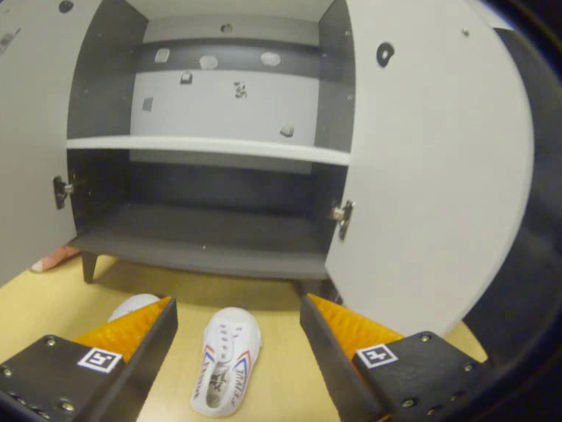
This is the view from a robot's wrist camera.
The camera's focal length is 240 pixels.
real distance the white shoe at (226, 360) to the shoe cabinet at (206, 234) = 25.1 cm.
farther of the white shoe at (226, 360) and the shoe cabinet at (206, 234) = The shoe cabinet.
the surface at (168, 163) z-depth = 50.5 cm.
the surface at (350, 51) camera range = 30.4 cm.
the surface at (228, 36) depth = 43.6 cm.
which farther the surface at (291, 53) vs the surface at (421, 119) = The surface at (291, 53).
